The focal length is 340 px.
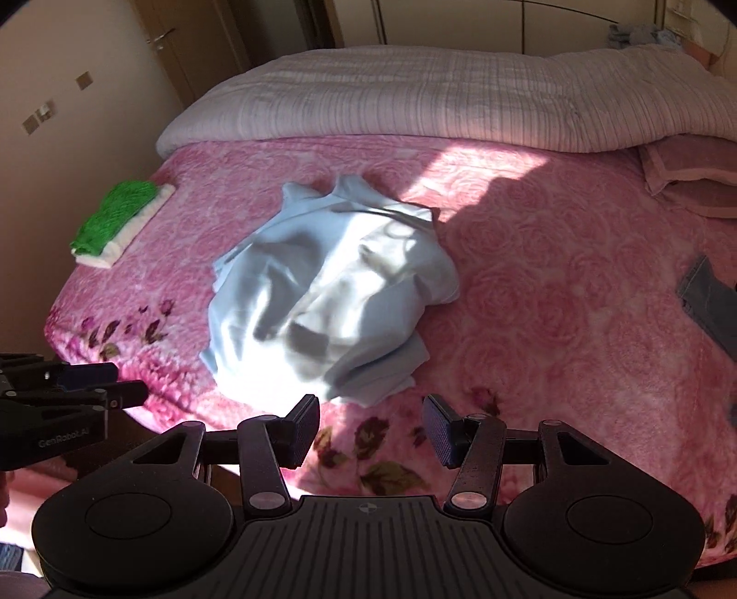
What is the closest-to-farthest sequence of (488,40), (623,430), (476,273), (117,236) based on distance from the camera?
(623,430), (476,273), (117,236), (488,40)

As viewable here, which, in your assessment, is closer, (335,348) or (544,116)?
(335,348)

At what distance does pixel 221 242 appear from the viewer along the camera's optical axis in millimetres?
697

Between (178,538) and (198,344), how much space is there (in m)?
0.597

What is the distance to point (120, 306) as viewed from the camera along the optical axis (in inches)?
26.15

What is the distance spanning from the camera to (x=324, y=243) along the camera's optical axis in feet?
1.937

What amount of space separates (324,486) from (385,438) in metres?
0.105

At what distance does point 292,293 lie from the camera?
1.697 ft

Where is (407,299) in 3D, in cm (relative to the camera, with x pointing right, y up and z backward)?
(5.3, 2.9, -46.8)

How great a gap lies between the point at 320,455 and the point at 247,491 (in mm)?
405

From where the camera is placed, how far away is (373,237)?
0.558m

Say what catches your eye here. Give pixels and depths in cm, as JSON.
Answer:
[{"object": "bedspread", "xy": [553, 286], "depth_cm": 50.3}]

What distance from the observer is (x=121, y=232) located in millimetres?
740

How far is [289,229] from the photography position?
632mm

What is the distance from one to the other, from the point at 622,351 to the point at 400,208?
0.467 m

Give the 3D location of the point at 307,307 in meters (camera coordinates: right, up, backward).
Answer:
(-0.089, 0.020, -0.500)

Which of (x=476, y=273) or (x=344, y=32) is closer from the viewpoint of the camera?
(x=476, y=273)

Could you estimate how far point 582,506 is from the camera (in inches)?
1.96
